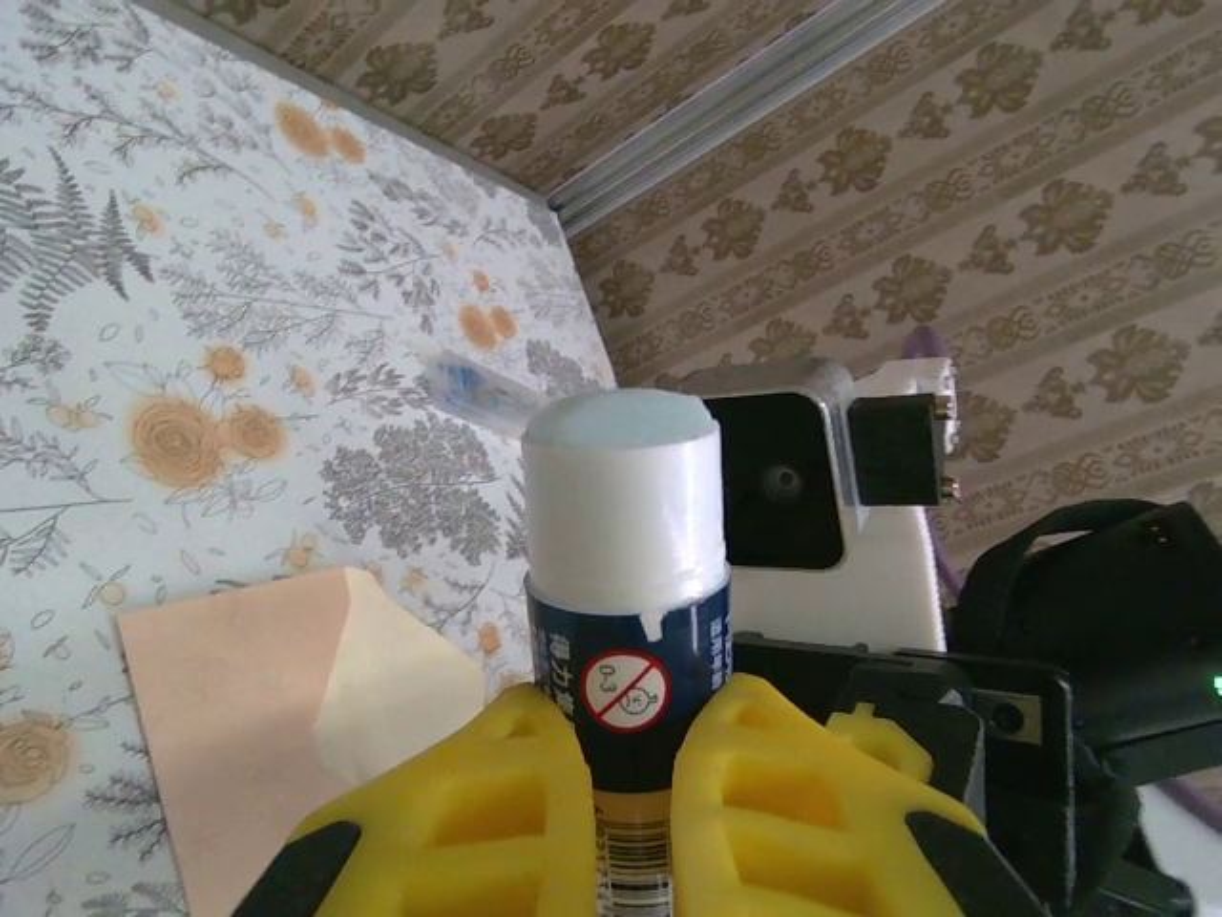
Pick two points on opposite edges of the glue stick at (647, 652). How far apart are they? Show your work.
Actual size ≈ 2.3 cm
Edges: (535, 656), (730, 650)
Size in pixels = √((730 − 535)² + (656 − 650)²) = 195 px
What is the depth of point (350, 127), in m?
0.552
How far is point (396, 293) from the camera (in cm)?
52.2
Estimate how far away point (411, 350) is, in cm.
51.3
